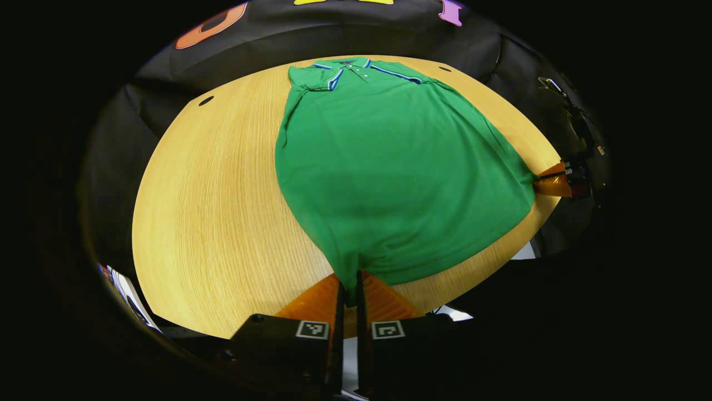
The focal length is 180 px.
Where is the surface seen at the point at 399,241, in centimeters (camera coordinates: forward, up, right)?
(14.4, -3.6, 3.8)

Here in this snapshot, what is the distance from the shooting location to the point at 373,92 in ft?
0.792

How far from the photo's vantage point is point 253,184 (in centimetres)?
16.6

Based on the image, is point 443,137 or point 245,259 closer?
point 245,259

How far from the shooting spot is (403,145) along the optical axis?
189mm

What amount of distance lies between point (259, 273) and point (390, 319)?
0.116 m

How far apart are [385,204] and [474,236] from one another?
9.9cm

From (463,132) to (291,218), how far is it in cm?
26.0

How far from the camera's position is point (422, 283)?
13.3cm

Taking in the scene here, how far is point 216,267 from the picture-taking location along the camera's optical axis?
0.127 metres

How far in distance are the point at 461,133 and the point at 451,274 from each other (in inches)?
8.45

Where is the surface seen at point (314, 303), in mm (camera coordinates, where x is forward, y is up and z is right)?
(94, -71, -25)

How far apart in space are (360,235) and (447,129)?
0.679 feet

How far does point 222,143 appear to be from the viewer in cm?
19.4

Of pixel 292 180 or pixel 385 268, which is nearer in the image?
pixel 385 268

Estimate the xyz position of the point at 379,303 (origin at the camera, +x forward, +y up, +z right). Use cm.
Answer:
(9.2, -6.9, 1.6)

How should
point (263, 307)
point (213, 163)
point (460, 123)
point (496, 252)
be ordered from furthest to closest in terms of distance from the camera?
1. point (460, 123)
2. point (213, 163)
3. point (496, 252)
4. point (263, 307)

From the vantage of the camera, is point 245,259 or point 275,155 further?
point 275,155

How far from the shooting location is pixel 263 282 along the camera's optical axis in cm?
12.7

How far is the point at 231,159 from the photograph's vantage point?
181mm

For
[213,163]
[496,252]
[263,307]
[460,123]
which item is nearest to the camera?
[263,307]

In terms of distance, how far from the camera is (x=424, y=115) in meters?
0.219

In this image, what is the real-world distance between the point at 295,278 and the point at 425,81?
1.482ft
